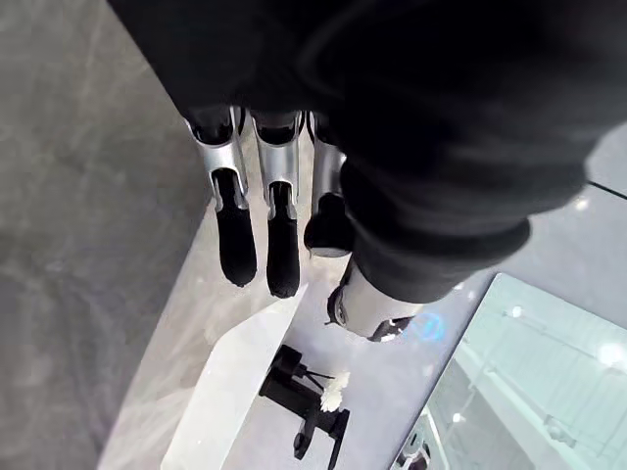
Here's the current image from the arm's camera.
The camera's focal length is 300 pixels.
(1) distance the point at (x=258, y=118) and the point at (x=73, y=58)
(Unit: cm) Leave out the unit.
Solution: 8.1
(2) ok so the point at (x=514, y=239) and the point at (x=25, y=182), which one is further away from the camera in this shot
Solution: point at (x=25, y=182)
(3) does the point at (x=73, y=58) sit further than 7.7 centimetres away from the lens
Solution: Yes
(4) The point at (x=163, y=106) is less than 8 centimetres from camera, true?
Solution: No
